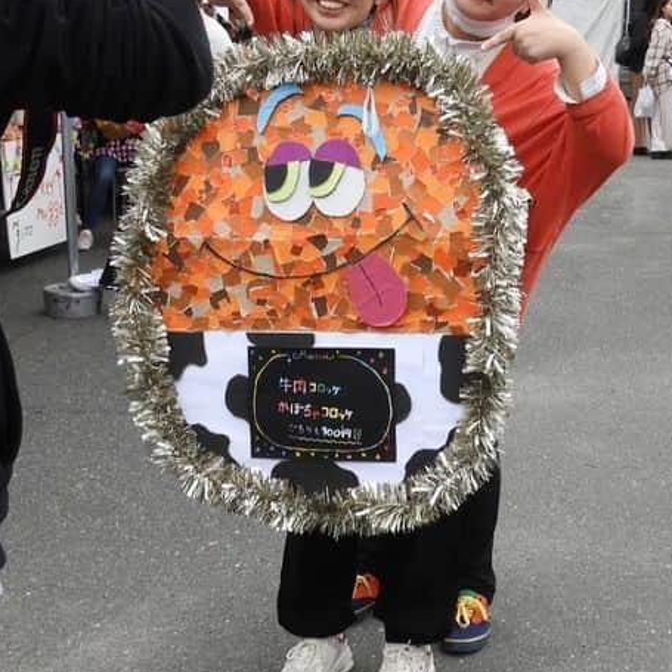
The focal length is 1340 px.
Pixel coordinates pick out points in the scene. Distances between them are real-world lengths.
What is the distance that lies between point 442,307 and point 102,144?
684cm

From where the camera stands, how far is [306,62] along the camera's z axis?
2.49 metres

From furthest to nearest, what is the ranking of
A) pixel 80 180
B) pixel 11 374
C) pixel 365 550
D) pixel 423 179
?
pixel 80 180 > pixel 365 550 > pixel 423 179 > pixel 11 374

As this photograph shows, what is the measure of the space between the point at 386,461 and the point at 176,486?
82.5 inches

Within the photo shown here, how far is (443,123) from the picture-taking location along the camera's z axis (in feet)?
8.04

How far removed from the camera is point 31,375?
615 cm

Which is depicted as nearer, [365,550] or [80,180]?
[365,550]

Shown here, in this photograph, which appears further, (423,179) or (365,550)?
(365,550)

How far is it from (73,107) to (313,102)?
1.16 m

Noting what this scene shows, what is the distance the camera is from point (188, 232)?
8.43 feet

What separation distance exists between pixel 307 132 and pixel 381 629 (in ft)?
4.95

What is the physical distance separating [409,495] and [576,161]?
76 centimetres

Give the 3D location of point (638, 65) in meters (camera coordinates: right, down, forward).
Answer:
(3.58, -3.18, 15.91)

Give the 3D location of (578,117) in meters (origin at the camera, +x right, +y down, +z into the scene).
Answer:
(0.48, -0.43, 2.64)

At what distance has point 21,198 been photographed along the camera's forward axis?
1.77 meters

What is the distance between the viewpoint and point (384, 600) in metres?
3.05

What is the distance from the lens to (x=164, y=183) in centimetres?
255

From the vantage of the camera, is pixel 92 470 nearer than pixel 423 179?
No

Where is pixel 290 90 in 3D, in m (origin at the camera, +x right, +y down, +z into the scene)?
(-0.08, -0.45, 2.51)

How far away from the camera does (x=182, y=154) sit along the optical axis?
2.54 metres

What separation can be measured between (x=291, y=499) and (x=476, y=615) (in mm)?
883

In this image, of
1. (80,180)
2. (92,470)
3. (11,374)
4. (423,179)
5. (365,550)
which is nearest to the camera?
(11,374)

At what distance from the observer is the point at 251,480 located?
267 cm
